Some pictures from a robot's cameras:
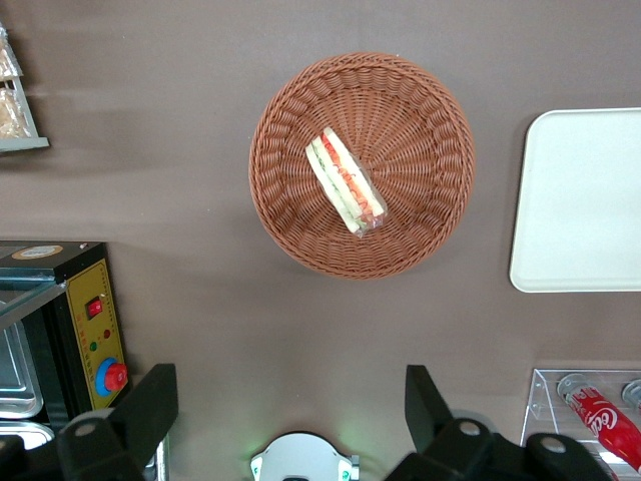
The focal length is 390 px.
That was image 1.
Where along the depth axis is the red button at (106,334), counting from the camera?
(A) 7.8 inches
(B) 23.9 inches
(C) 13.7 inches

B

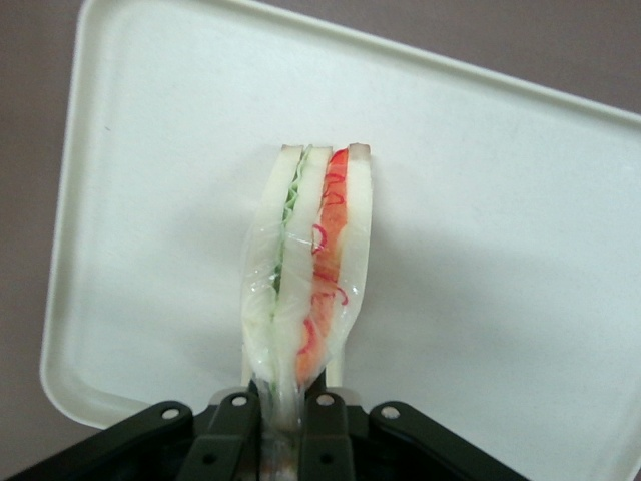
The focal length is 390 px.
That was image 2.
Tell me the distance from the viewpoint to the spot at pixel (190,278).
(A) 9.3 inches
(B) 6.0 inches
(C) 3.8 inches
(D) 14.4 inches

A

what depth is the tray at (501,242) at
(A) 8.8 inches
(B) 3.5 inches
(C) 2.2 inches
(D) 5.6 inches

A

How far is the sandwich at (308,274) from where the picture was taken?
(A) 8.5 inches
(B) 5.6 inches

B

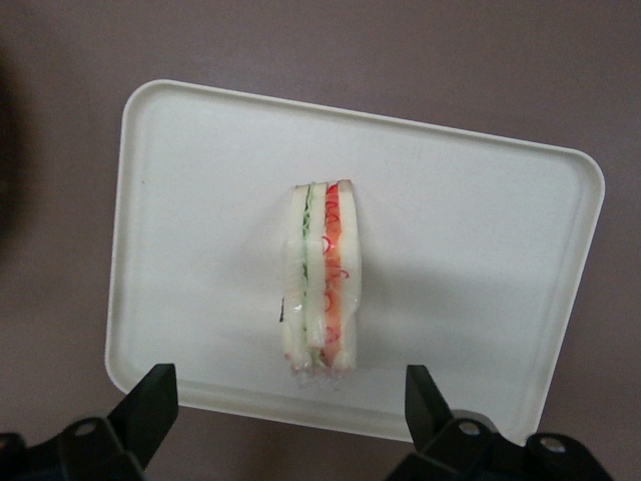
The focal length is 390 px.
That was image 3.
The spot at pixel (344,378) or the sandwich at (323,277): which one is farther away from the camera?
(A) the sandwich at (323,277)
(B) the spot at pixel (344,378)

B

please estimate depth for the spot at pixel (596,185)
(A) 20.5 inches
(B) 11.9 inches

B

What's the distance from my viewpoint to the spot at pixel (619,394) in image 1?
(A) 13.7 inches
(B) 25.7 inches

B

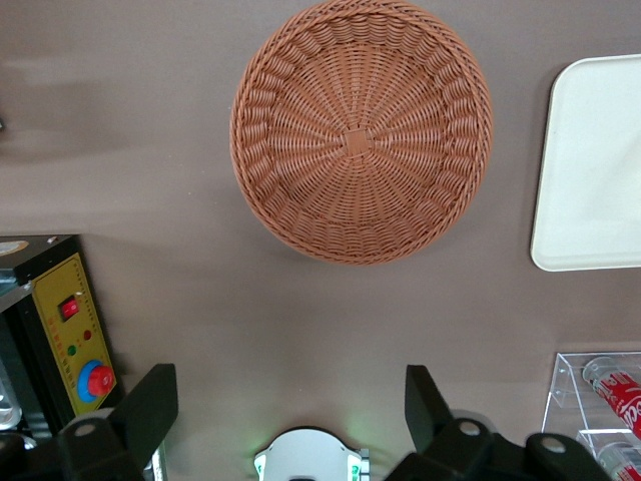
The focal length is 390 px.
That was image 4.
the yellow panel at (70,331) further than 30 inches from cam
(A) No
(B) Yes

A

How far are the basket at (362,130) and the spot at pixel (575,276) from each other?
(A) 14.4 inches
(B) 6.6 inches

A

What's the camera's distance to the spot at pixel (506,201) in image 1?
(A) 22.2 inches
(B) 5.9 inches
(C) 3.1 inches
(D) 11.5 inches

A

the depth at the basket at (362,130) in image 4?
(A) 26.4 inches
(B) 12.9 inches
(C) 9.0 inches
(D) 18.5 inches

D

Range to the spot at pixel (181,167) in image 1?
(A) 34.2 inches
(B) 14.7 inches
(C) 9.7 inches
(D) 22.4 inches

D

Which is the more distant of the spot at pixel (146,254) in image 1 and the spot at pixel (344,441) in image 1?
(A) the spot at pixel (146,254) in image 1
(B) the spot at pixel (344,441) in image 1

B

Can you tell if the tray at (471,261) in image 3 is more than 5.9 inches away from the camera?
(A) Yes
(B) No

A

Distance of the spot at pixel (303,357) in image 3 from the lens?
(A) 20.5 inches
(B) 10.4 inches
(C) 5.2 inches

B

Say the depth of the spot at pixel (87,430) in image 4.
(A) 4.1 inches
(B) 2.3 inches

A

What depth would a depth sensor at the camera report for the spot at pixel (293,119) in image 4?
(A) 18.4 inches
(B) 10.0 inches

A

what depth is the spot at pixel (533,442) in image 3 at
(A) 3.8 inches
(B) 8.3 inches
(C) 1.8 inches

A

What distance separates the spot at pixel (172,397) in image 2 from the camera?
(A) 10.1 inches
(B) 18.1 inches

A

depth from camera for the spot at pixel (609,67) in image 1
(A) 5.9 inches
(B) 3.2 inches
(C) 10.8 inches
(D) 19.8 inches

D

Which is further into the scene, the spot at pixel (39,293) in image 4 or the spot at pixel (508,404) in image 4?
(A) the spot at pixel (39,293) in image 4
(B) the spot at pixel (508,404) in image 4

B

